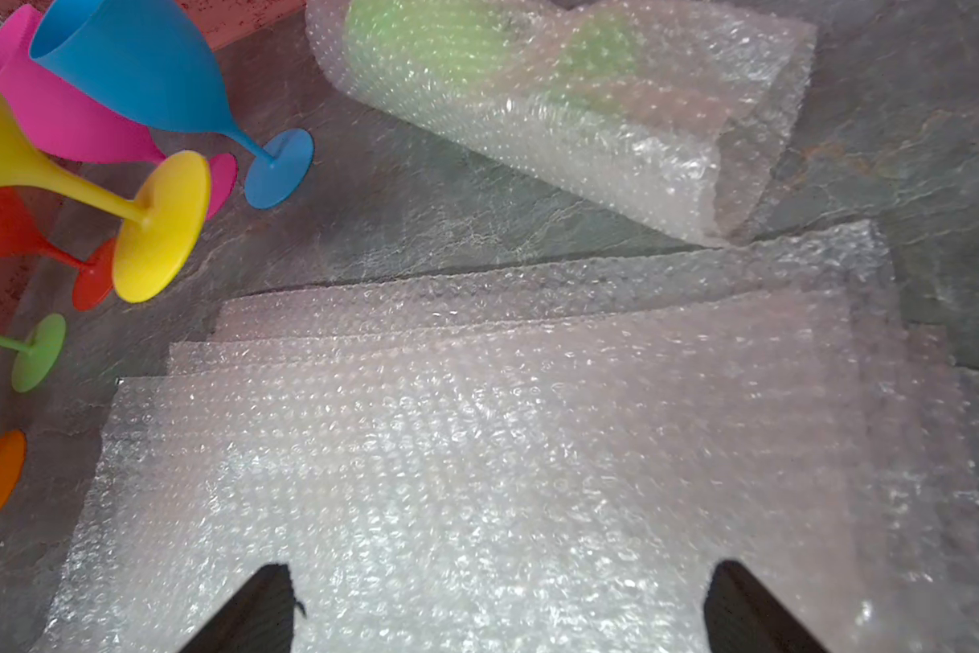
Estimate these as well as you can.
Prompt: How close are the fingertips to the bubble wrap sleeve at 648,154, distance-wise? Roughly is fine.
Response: 0.17 metres

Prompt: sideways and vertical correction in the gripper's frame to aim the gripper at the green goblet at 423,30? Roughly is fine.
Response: 0.04 metres to the left, then 0.08 metres up

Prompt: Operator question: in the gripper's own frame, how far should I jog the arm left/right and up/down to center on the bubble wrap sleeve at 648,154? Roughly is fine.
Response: 0.06 metres to the right, then 0.04 metres up

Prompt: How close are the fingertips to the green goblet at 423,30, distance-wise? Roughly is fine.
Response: 0.28 metres

